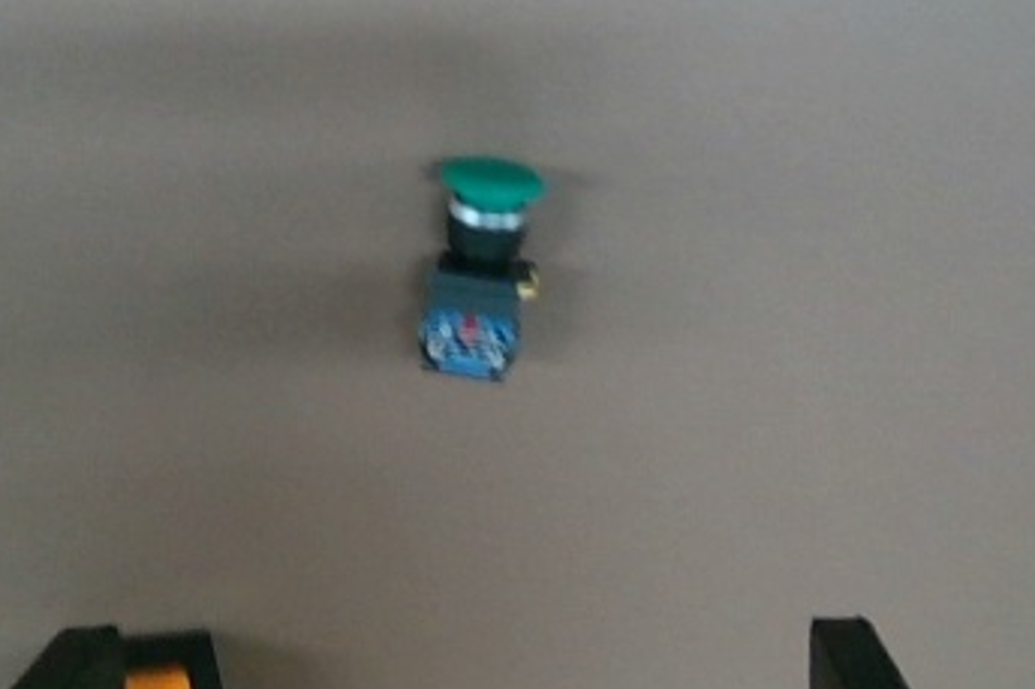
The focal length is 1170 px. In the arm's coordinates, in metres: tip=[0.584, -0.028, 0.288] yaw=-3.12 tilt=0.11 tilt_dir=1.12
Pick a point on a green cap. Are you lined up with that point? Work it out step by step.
Green cap: pixel (494, 185)
Where the gripper would land: (548, 211)
Error right in the picture ≈ -0.019 m
Error up in the picture ≈ 0.014 m
Picture right, in the arm's axes = (cos(yaw), sin(yaw)) = (cos(-3.12), sin(-3.12)) = (-1.000, -0.022)
Picture up, in the arm's axes = (-sin(yaw), cos(yaw)) = (0.022, -1.000)
Move = error right * picture right + error up * picture up = -0.019 * (-1.000, -0.022) + 0.014 * (0.022, -1.000) = (0.019, -0.014) m
Goal = tip + move = (0.584, -0.028) + (0.019, -0.014) = (0.603, -0.042) m
Length of the move = sqrt(0.019^2 + (-0.014)^2) = 0.024 m
Lined up (within 0.02 m)? 0.024 >= 0.02, so no
